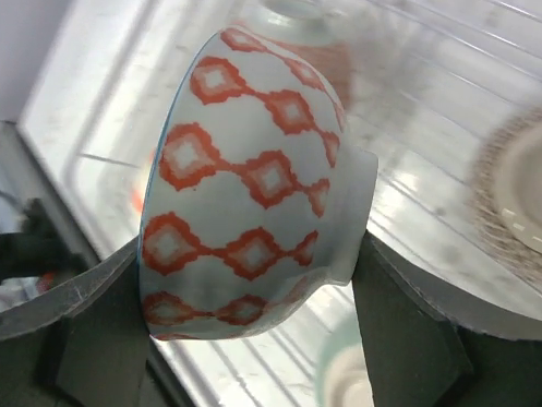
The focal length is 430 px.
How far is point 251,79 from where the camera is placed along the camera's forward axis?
11.7cm

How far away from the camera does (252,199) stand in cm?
11.0

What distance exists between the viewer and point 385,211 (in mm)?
344

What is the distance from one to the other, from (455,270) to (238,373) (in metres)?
0.226

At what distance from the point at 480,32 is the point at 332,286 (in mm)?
229

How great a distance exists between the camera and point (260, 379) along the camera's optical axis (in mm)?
401

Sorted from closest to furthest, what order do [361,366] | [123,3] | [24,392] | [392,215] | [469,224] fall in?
[24,392], [361,366], [469,224], [392,215], [123,3]

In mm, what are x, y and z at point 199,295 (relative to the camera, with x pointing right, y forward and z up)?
(-19, 115, -24)

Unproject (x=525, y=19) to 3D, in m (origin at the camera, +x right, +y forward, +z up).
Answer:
(0.179, 0.296, 0.130)

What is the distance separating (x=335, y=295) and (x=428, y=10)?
0.244 m

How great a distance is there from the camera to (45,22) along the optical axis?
0.705 m

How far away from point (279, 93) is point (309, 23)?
18.7cm

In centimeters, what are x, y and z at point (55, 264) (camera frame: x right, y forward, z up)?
(-30.2, 59.2, -8.5)

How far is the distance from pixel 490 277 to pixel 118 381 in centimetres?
27.2

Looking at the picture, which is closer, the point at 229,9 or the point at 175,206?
the point at 175,206

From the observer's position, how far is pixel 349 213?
13.3 cm

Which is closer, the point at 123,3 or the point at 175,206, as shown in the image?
the point at 175,206

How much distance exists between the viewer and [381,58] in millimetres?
354

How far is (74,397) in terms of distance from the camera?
78 millimetres

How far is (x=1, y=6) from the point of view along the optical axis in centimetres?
65.0

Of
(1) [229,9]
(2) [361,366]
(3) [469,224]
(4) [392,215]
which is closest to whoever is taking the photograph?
(2) [361,366]

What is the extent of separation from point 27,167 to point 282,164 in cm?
70.7

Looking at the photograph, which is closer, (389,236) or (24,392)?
(24,392)
